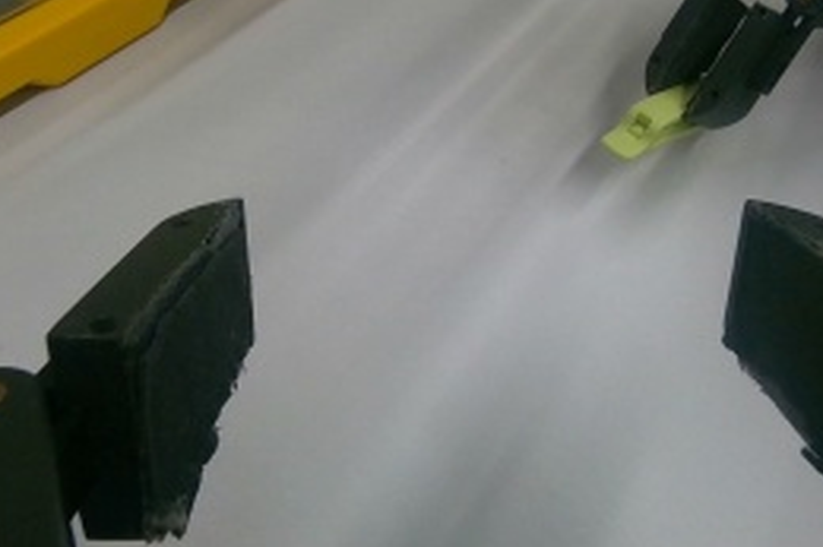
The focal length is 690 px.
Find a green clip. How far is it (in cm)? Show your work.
Position in the image: (650, 124)
Edges: (604, 144), (685, 107)
Size in the image = sqrt((685 - 604)^2 + (144 - 107)^2) = 89 px
Physical size: about 3.0 cm
Depth = focal length * physical size / size in the image = 690 * 3.0 / 89 = 23.3 cm
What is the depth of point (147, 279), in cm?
7.5
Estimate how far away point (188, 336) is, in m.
0.08
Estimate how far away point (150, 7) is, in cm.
27.6
